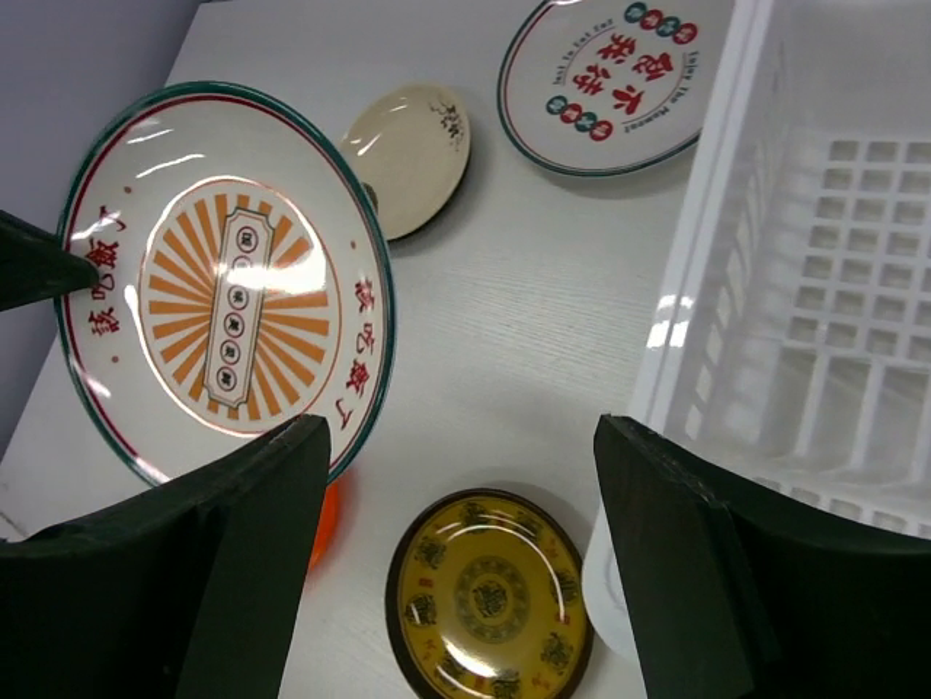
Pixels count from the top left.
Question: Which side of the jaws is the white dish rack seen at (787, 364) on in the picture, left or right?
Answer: Right.

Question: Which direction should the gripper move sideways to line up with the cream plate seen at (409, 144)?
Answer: Left.

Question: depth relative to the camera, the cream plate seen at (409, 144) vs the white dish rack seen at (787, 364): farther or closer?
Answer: Farther.

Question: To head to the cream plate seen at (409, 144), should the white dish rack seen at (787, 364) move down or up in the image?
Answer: Up.

